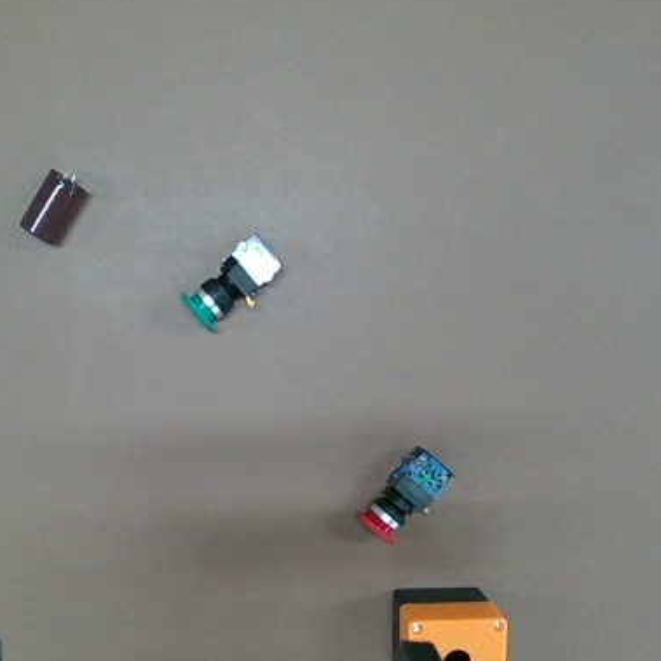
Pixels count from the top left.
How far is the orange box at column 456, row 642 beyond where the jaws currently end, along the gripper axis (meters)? ~0.344 meters
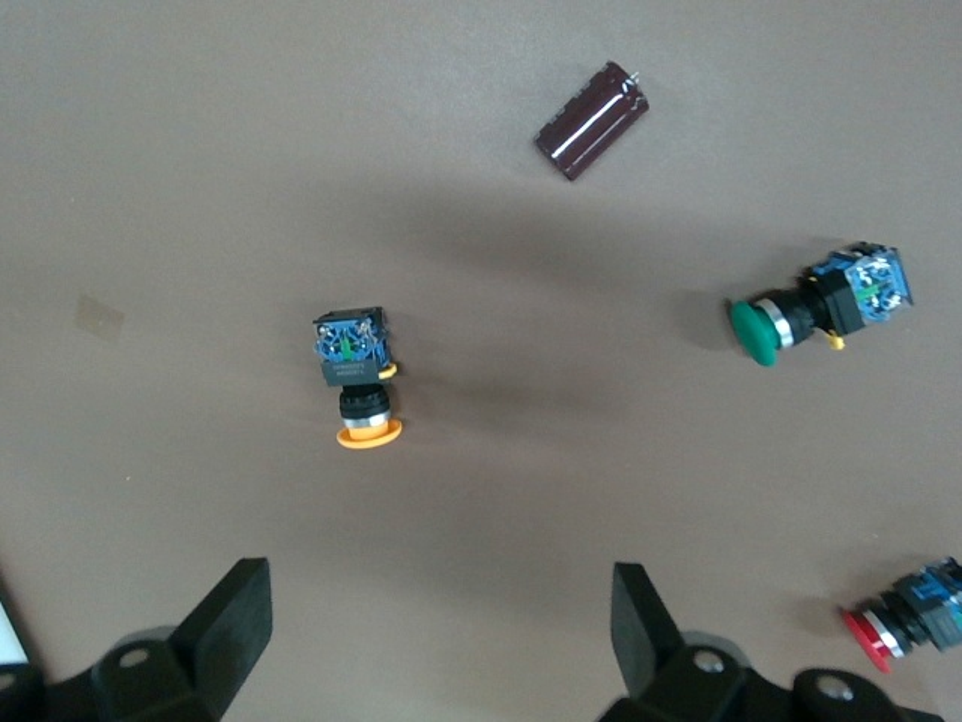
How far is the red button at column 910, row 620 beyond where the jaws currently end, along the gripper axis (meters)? ~0.182 meters
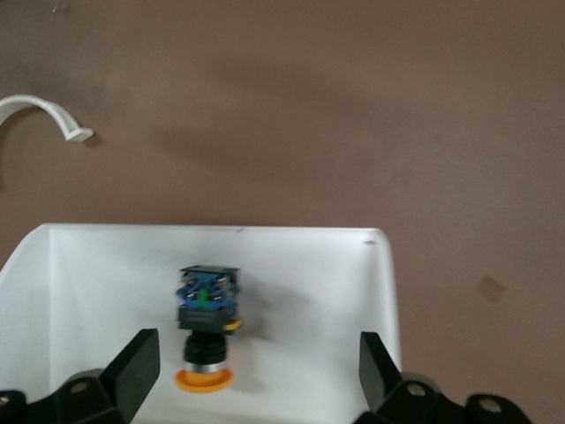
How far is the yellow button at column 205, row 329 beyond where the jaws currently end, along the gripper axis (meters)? ~0.067 meters
